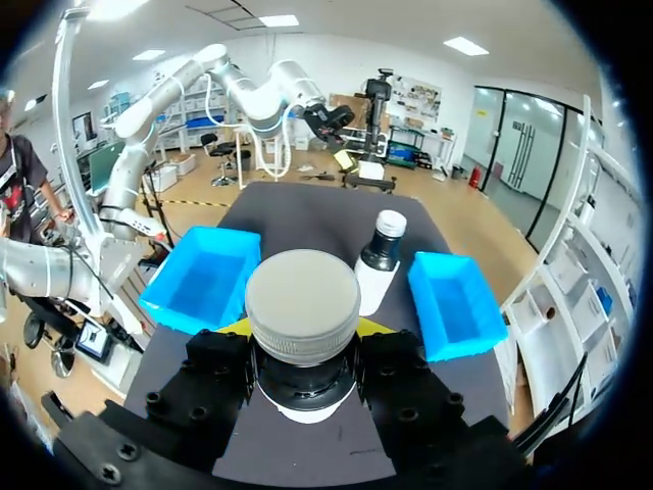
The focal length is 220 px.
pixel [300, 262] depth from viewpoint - 86 mm
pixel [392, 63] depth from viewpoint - 3019 mm
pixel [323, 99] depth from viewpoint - 476 mm
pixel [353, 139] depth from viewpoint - 3452 mm
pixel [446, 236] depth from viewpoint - 2015 mm
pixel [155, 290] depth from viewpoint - 297 mm
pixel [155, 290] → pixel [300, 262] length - 355 mm
